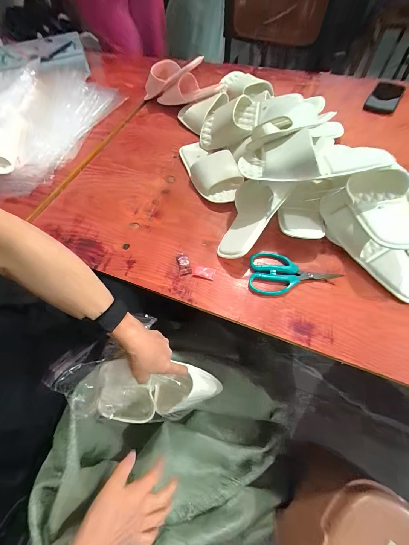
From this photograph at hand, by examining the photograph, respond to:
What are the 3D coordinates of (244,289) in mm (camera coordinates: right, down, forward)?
(71, 30, 404)

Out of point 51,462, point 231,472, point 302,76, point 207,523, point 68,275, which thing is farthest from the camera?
point 302,76

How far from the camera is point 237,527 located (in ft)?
1.52

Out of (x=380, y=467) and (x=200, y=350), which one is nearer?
(x=200, y=350)

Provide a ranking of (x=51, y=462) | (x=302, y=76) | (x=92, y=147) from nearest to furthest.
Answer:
(x=51, y=462) → (x=92, y=147) → (x=302, y=76)

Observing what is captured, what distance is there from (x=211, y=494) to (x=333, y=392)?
0.48 metres

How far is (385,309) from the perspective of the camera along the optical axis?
1.225 ft

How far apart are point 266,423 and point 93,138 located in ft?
2.97

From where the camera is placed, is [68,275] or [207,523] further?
[207,523]

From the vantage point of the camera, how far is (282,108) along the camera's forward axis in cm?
46.4

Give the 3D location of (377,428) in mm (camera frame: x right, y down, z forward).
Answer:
(523, 472, 693)

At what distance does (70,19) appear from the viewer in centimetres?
173.7

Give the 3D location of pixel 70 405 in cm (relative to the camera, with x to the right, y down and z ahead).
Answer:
(-18.7, 18.6, 32.2)

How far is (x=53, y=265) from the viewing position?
260 mm

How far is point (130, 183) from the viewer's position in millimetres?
557

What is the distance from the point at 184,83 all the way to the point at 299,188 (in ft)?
1.84

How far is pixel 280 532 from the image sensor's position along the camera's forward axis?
0.52m

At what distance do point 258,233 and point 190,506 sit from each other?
0.56m

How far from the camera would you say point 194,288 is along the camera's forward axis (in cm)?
41.1

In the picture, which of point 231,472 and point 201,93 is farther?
point 201,93

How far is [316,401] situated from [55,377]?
75.8cm

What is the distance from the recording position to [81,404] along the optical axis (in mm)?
329

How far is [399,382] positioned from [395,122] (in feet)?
1.98
